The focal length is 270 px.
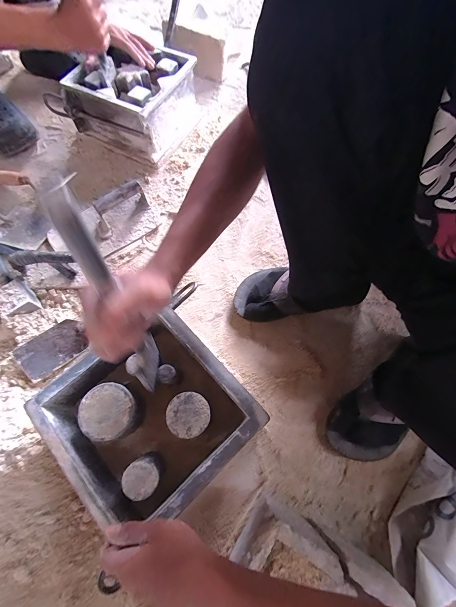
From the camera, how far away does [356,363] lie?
0.53m

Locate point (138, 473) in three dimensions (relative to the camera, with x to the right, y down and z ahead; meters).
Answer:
(-0.114, 0.215, 0.334)

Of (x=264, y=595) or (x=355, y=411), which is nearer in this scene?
(x=264, y=595)

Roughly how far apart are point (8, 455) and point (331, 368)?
0.54 metres

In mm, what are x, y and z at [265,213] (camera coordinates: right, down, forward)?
(89, -214, 659)

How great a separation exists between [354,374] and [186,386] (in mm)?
317

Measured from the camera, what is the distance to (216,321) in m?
0.55

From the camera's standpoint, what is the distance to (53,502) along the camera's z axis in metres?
0.40

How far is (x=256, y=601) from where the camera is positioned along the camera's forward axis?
20.8 centimetres

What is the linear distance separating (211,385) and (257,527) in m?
0.20

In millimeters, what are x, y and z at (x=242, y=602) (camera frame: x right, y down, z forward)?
(12, 240, 209)

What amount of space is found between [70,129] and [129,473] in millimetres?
856

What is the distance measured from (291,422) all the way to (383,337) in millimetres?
254

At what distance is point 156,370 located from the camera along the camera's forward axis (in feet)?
1.26

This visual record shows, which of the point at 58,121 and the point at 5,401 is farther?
the point at 58,121

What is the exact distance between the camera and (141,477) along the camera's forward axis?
1.088 feet

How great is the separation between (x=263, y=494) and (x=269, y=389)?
0.17 metres

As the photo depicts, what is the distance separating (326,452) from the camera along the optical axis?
0.45m

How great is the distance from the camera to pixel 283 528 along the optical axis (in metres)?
0.34

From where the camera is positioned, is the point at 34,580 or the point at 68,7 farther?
the point at 68,7

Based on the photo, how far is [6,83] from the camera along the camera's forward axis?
31.27 inches

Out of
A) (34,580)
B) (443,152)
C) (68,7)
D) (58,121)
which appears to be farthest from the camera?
(58,121)

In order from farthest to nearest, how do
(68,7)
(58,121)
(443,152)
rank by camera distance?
1. (58,121)
2. (68,7)
3. (443,152)
